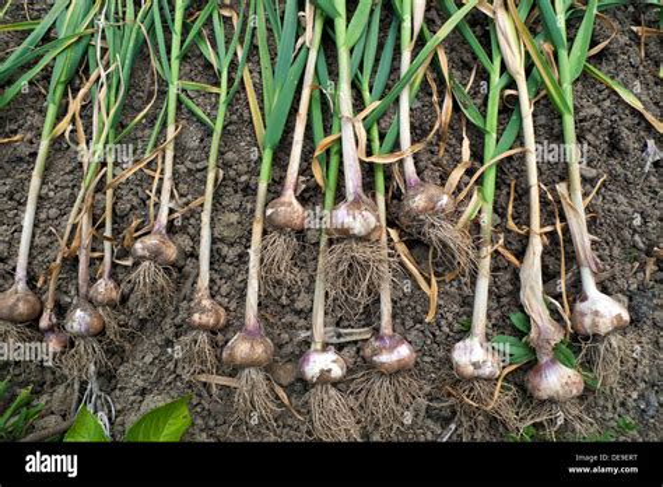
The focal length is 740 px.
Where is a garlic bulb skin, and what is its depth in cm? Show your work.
Pixel: (597, 314)
Edges: (571, 314), (630, 316)
Apparent size = √((630 - 571)² + (316 - 314)²) = 59 px
True size ≈ 5.5 cm
Distance from the camera = focal length × true size / apparent size = 740 × 5.5 / 59 = 69.0 cm
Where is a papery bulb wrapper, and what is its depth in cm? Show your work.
Pixel: (554, 381)
Edges: (525, 377), (583, 385)
Apparent size = √((583 - 525)² + (385 - 377)²) = 59 px
True size ≈ 5.5 cm
Distance from the camera = focal length × true size / apparent size = 740 × 5.5 / 59 = 69.0 cm
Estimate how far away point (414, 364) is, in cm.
71.8
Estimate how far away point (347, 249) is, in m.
0.700
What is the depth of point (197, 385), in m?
0.722
